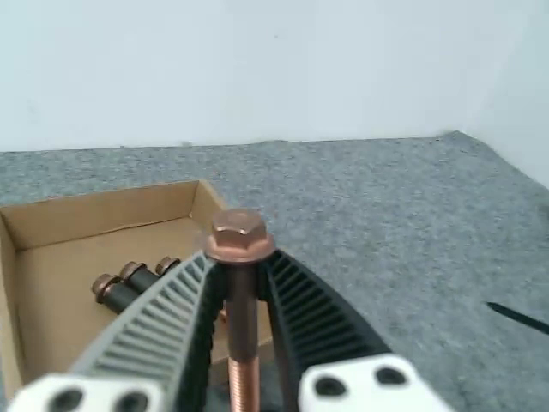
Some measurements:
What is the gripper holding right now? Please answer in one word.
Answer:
Bolt
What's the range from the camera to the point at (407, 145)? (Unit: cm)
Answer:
62.5 cm
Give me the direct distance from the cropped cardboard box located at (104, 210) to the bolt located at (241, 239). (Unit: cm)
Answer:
22.8 cm
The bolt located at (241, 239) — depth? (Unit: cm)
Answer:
11.2 cm
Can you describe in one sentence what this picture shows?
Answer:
A gripper holds a copper-colored bolt above a gray surface, with an open cardboard box holding a few dark cylindrical items with brownish heads behind it on the left and a white wall in the background.
